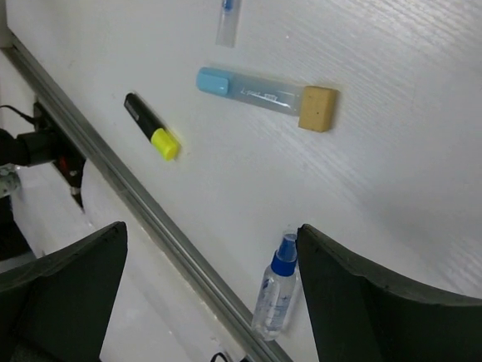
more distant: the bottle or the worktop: the bottle
